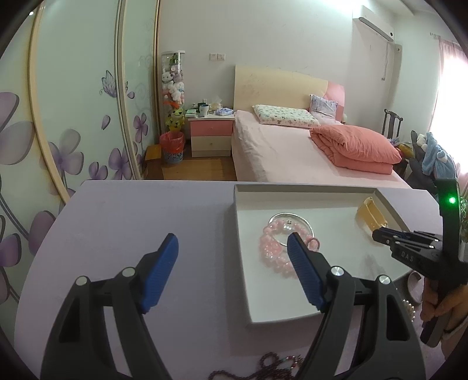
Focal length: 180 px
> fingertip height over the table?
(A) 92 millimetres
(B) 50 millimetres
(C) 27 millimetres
A
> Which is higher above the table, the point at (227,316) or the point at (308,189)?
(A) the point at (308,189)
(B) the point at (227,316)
A
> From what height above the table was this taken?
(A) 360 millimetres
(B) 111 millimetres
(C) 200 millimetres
C
